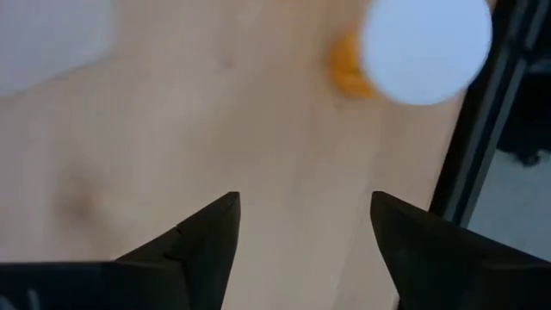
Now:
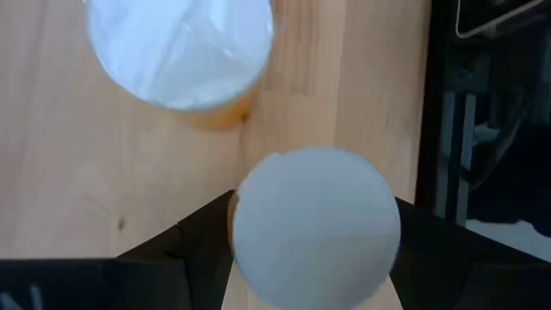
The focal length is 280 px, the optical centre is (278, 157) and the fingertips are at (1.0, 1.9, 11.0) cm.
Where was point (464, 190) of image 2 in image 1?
[519, 70]
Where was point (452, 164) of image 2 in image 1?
[515, 45]
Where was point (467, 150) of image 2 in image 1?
[534, 32]
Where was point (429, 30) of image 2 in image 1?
out of view
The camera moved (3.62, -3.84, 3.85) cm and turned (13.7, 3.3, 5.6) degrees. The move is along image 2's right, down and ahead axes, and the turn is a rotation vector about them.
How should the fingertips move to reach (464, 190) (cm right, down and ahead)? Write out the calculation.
In image 1: (519, 70)
Lens distortion: small
Without the rotation = (519, 70) rotated by (-13.7, -3.3, -5.6) degrees = (476, 122)
Parallax in y = 122 - 190 = -68 px
Pixels from centre = 122 - 157 = -35 px
Depth = (focal length * move down - pixels from centre * move ahead) / parallax = (280 * (-3.84) - (-35) * 3.85) / (-68) = (-1075.2 - (-134.75)) / (-68) = -940.45 / (-68) = 13.8 cm
Right of the camera ≈ 9.3 cm
Down from the camera ≈ 1.7 cm
From the fingertips = (right, down, depth) - fingertips = (9.3, 1.7, 13.8) - (1.0, 1.9, 11.0) = (8.3, -0.2, 2.8) cm
Between the fingers? no
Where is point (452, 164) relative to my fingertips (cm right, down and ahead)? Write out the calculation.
In image 1: (515, 45)
Lens distortion: small
Without the rotation = (515, 45) rotated by (-13.7, -3.3, -5.6) degrees = (466, 101)
Parallax in y = 101 - 164 = -63 px
Pixels from centre = 101 - 157 = -56 px
Depth = (focal length * move down - pixels from centre * move ahead) / parallax = (280 * (-3.84) - (-56) * 3.85) / (-63) = (-1075.2 - (-215.6)) / (-63) = -859.6 / (-63) = 13.6 cm
Right of the camera = (x - centre x) * depth / focal length = (452 - 278) * 13.6 / 280 = 8.5 cm
Down from the camera = (y - centre y) * depth / focal length = (164 - 157) * 13.6 / 280 = 0.3 cm
From the fingertips = (right, down, depth) - fingertips = (8.5, 0.3, 13.6) - (1.0, 1.9, 11.0) = (7.5, -1.6, 2.6) cm
Between the fingers? no
